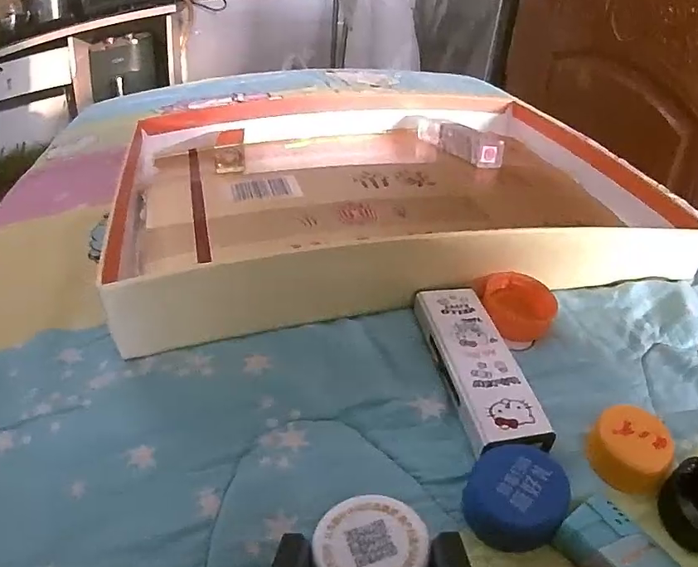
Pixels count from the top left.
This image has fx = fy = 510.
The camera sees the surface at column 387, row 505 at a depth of 11.3 cm.
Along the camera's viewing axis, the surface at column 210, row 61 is 192.1 cm out.
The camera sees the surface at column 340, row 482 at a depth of 13.6 cm.
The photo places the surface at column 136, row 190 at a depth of 27.5 cm.
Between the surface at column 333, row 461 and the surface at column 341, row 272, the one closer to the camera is the surface at column 333, row 461.
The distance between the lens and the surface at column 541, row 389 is 16.9 cm.
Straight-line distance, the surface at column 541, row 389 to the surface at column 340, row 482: 8.1 cm.
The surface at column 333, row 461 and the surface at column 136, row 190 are 20.9 cm apart.
